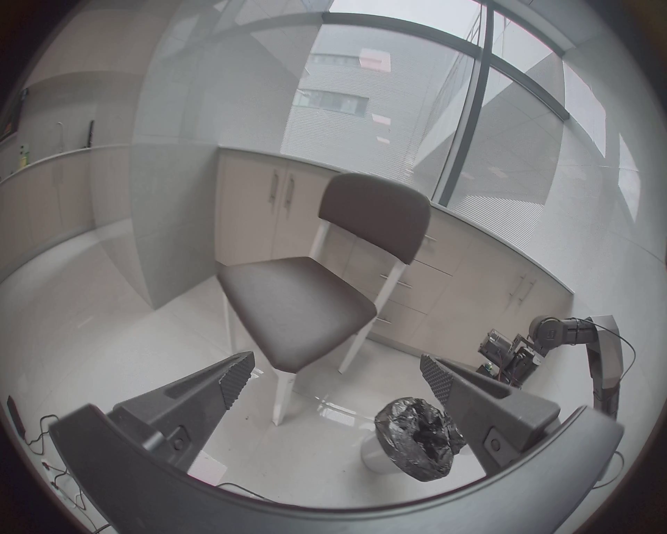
(1) Measure how much further back the spot at pixel (398, 316) is relative to the spot at pixel (436, 246). Round it.
Solution: About 18 centimetres further away.
(2) Please estimate how far the spot at pixel (436, 246) lies from the spot at pixel (273, 187). Round it.
Solution: Roughly 73 centimetres in a straight line.
(3) Along the viewing direction, how far away is the spot at pixel (389, 190)? Round it.
Solution: Somewhere near 49 centimetres.
(4) I'd like the distance from the camera to the spot at pixel (354, 393). Round it.
Solution: The depth is 69 centimetres.
(5) Say whether the spot at pixel (295, 390) is located less than 100 centimetres from the camera that shot this. Return a boolean.
Solution: True
(6) What distance separates the spot at pixel (423, 311) from the camera? Round it.
Solution: Roughly 79 centimetres.
(7) What depth would a depth sensor at the camera report for the spot at pixel (273, 187)? Round it.
Solution: The depth is 73 centimetres.
